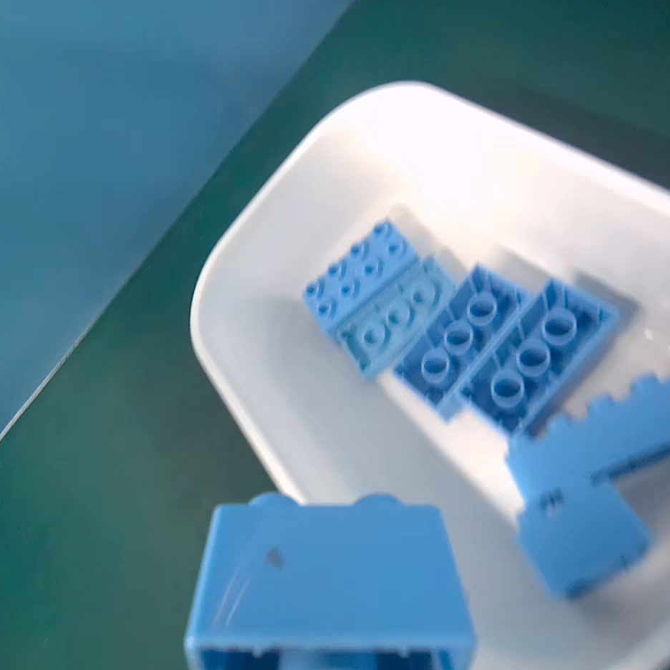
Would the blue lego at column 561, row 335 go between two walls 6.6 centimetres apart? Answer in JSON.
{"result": true}
